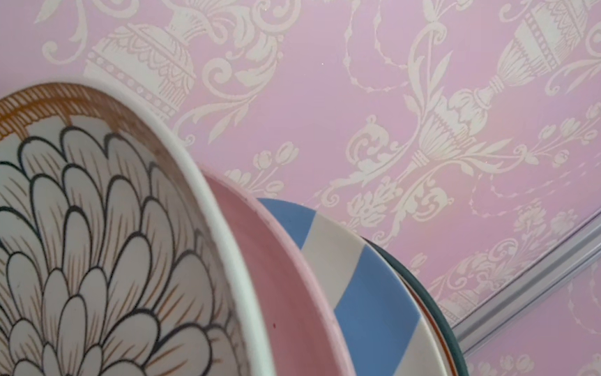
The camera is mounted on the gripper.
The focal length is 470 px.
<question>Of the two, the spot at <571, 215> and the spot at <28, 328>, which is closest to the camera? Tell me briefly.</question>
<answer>The spot at <28, 328> is closer.</answer>
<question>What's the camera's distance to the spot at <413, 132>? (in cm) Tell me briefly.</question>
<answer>Depth: 49.2 cm.</answer>
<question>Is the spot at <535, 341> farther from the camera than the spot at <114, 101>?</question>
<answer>Yes</answer>
